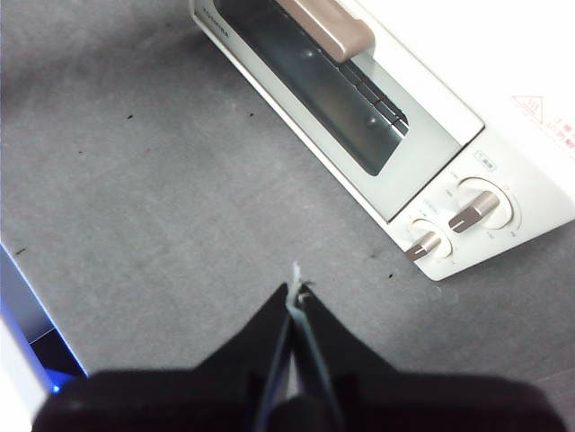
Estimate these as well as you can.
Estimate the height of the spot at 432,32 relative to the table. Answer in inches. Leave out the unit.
8.0
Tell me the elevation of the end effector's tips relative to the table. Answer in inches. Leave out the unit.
9.1
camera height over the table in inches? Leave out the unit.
14.3
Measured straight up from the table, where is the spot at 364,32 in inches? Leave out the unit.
7.4
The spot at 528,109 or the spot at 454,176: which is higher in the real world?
spot at 528,109
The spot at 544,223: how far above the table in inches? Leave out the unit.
6.8
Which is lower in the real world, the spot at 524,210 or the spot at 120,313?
spot at 120,313
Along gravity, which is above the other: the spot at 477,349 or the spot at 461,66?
spot at 461,66
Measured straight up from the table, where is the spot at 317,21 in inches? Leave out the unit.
7.4
